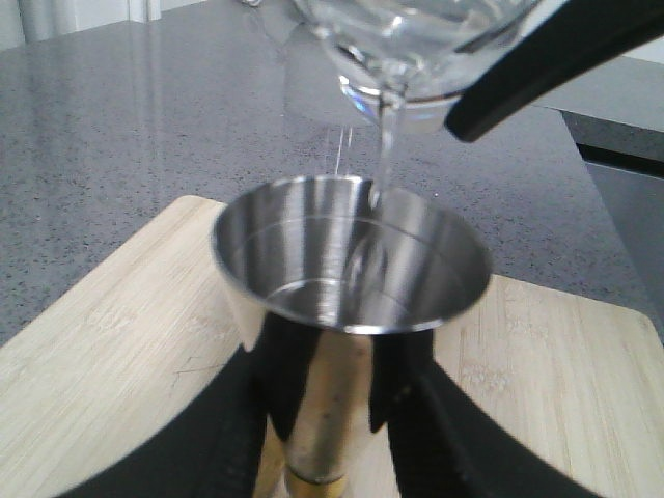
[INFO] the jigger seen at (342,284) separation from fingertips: 2 cm.
